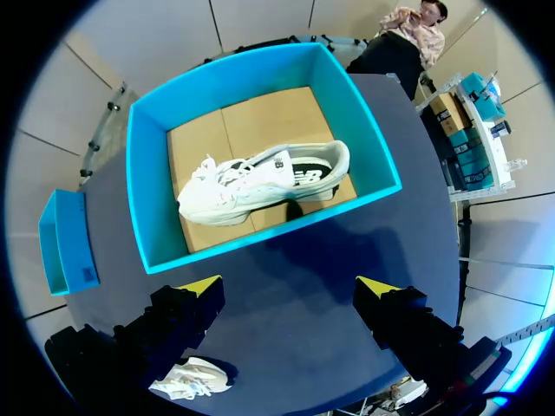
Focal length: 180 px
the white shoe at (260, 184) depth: 227 mm
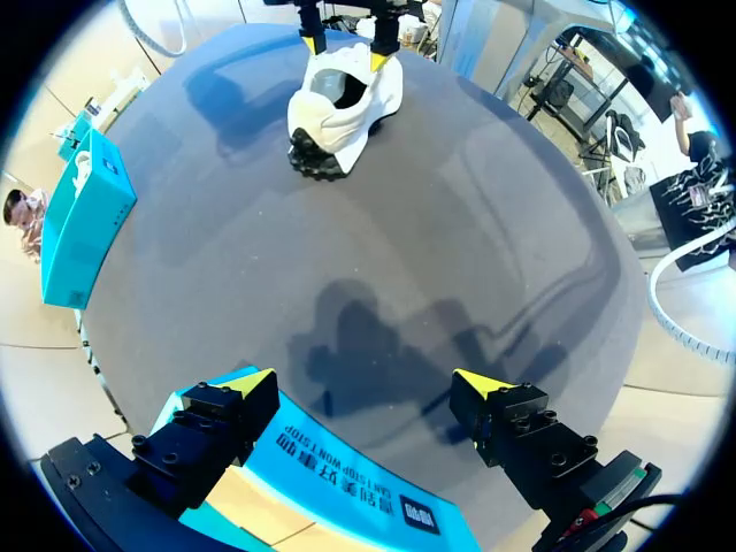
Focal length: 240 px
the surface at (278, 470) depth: 134 mm
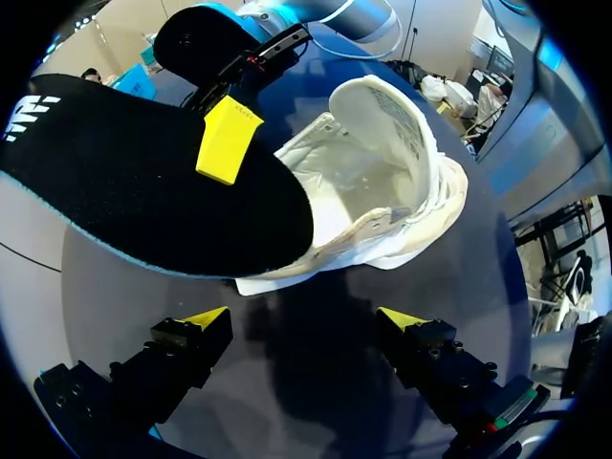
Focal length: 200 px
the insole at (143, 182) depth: 54 mm
